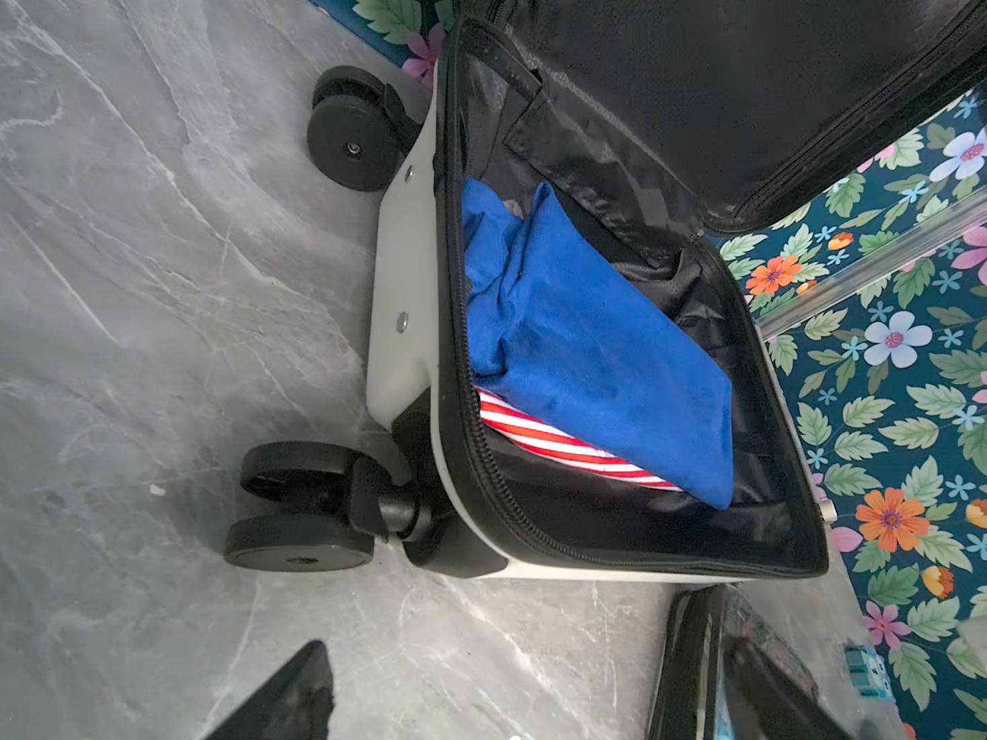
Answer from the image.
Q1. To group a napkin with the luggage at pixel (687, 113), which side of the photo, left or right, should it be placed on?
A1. right

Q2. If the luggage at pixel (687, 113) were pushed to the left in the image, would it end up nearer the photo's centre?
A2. yes

